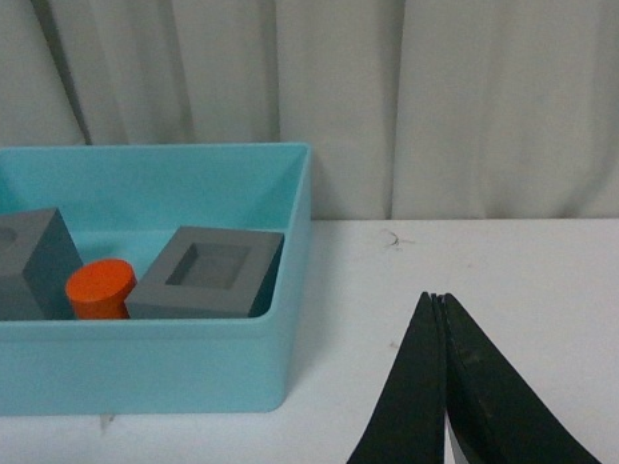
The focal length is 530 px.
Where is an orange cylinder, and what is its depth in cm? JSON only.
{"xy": [100, 284], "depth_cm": 38.0}
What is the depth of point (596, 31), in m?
0.46
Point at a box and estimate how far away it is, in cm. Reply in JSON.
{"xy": [83, 371], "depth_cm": 34.9}
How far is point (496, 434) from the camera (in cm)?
6.5
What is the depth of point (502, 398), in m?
0.07
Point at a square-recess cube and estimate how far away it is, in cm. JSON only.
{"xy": [214, 272], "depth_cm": 40.4}
